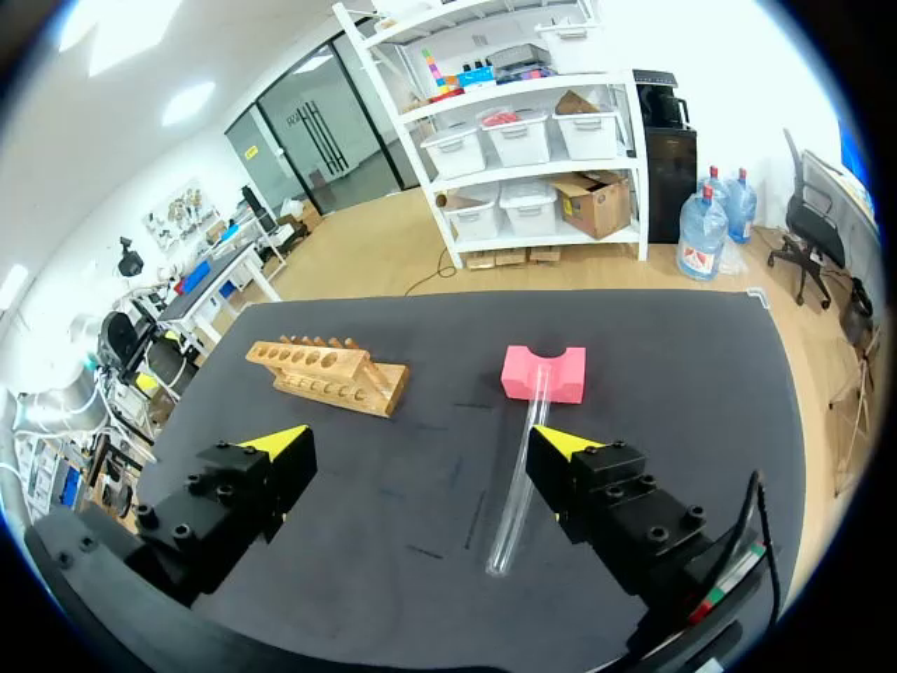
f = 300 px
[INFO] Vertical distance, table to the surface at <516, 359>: 0.04 meters
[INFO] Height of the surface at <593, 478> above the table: 0.20 meters
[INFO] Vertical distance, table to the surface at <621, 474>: 0.19 meters
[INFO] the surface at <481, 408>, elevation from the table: 0.00 meters
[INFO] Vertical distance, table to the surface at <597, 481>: 0.20 meters
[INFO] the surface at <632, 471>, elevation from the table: 0.19 meters
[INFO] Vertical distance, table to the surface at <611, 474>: 0.19 meters
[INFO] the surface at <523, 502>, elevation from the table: 0.00 meters
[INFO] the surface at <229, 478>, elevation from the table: 0.23 meters
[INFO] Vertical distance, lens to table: 0.28 meters
